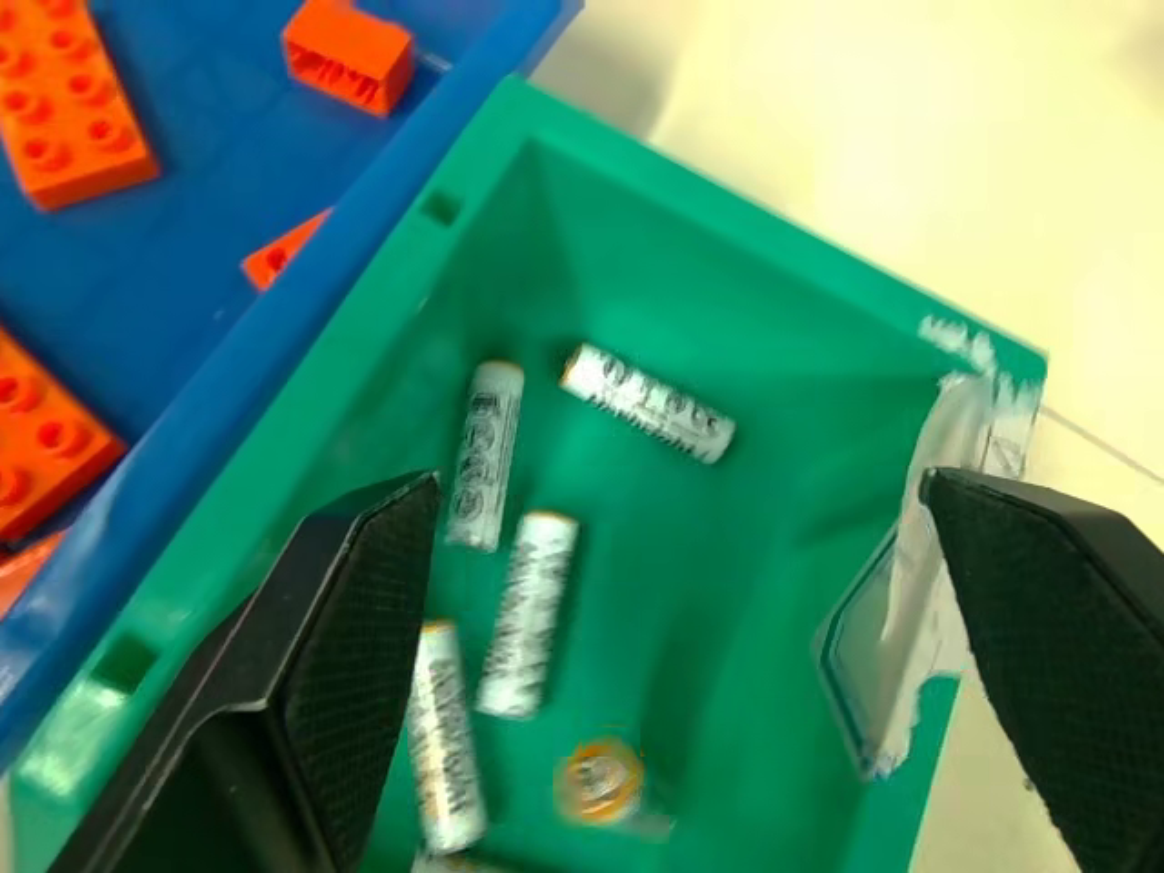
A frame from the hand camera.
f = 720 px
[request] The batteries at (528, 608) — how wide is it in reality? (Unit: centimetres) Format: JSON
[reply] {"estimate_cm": 1.5}
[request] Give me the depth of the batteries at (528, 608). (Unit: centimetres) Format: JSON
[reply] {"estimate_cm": 18.2}
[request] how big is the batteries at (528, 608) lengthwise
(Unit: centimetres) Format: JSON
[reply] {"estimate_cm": 5.2}
